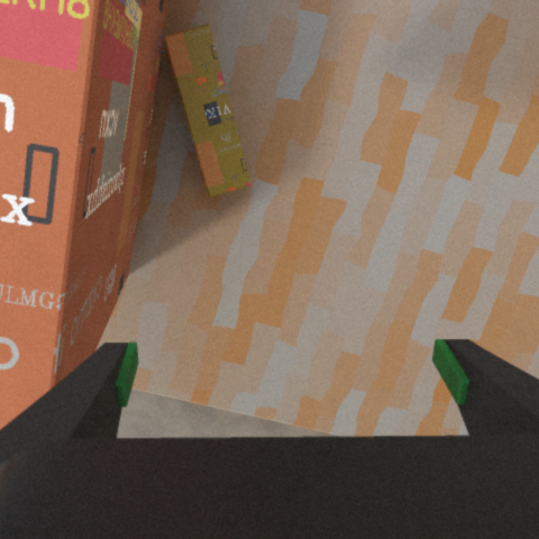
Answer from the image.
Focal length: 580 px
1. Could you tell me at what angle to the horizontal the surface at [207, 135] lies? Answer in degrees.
about 0 deg
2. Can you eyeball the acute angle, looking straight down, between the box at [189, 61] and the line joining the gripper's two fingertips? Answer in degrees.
about 76 deg
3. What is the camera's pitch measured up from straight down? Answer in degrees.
about 17 deg
